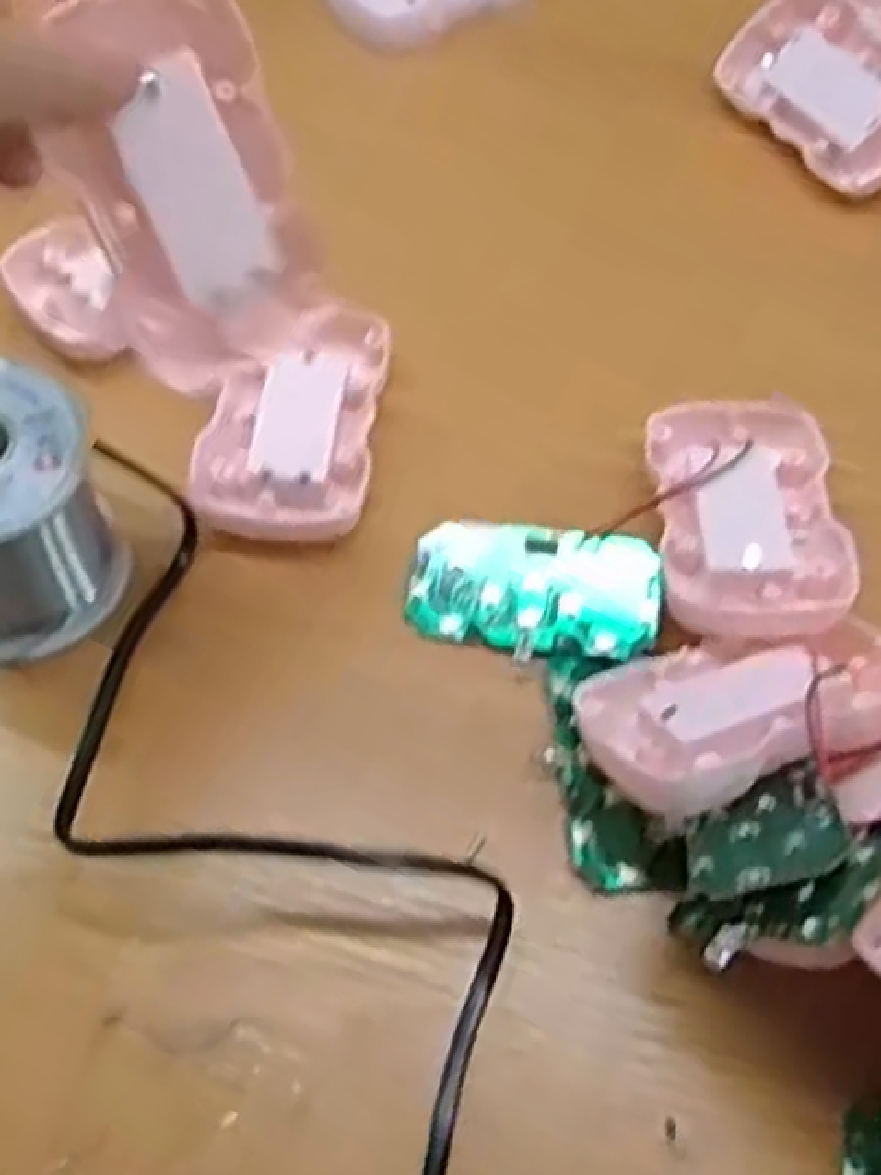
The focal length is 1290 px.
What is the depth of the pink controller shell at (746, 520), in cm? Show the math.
Opposite edges: (752, 401), (752, 640)
True size ~ 7.3 cm
Apparent size = 640 - 401 = 239 px
Distance = focal length * true size / apparent size = 1290 * 7.3 / 239 = 39.4 cm
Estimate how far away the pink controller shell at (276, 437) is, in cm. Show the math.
Opposite edges: (319, 305), (318, 543)
True size ~ 7.7 cm
Apparent size = sqrt((319 - 318)**2 + (543 - 305)**2) = 238 px
Distance = focal length * true size / apparent size = 1290 * 7.7 / 238 = 41.7 cm
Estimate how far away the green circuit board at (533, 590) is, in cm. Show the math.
Opposite edges: (405, 580), (662, 606)
True size ~ 7.7 cm
Apparent size = sqrt((662 - 405)**2 + (606 - 580)**2) = 258 px
Distance = focal length * true size / apparent size = 1290 * 7.7 / 258 = 38.5 cm
